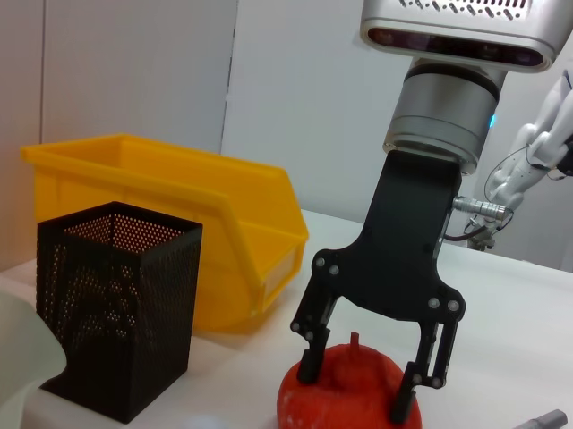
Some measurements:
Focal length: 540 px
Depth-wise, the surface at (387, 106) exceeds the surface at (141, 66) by 18cm.
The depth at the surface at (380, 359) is 33cm.
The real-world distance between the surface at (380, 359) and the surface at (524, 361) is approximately 22cm.
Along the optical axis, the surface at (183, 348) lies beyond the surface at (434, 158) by 9cm.
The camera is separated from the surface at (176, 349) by 37cm.
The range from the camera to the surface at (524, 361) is 48cm.
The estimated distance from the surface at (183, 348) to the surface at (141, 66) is 38cm.
